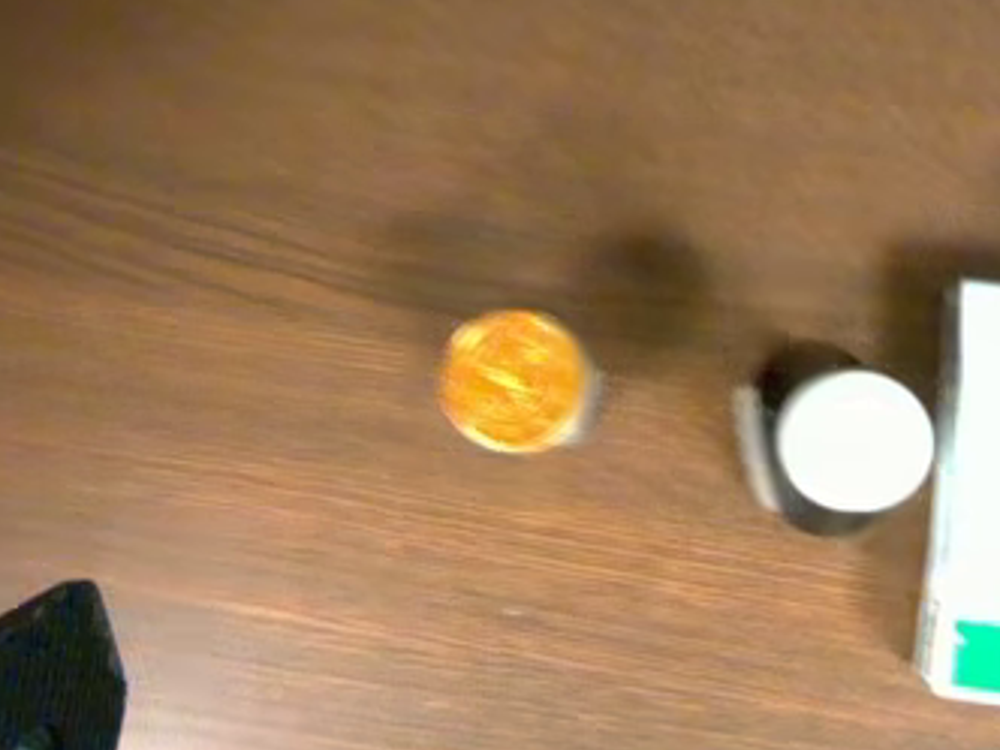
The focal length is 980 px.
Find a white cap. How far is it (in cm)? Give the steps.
Position in the image: (853, 420)
Opposite edges: (775, 439), (932, 439)
Apparent span = 932 - 775 = 157 px
Physical span: about 3.3 cm
Depth = focal length * physical span / apparent span = 980 * 3.3 / 157 = 20.6 cm
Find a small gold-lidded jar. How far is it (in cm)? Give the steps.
Position in the image: (519, 375)
Opposite edges: (441, 382), (597, 382)
Apparent span = 597 - 441 = 156 px
Physical span: about 4.5 cm
Depth = focal length * physical span / apparent span = 980 * 4.5 / 156 = 28.3 cm
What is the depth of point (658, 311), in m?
0.330
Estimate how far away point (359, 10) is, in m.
0.356
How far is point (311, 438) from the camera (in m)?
0.332
